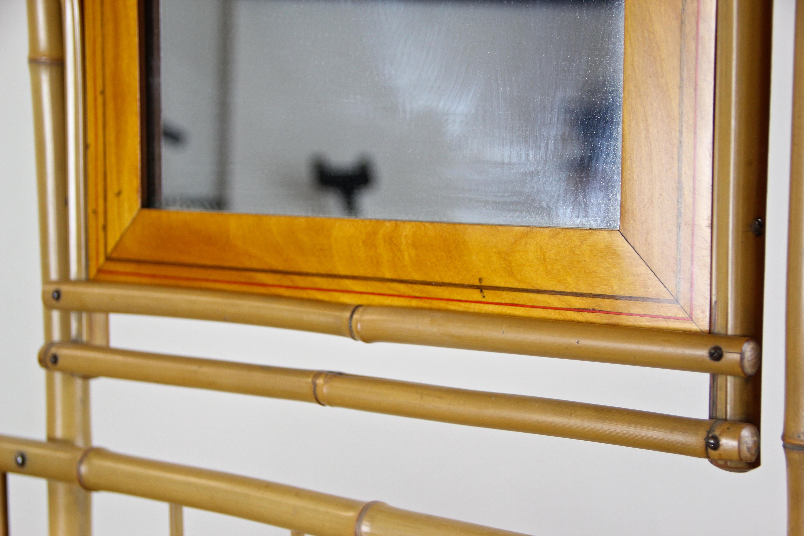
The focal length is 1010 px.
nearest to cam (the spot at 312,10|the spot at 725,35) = the spot at 725,35
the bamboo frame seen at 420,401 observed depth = 26 in
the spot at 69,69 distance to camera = 29 in
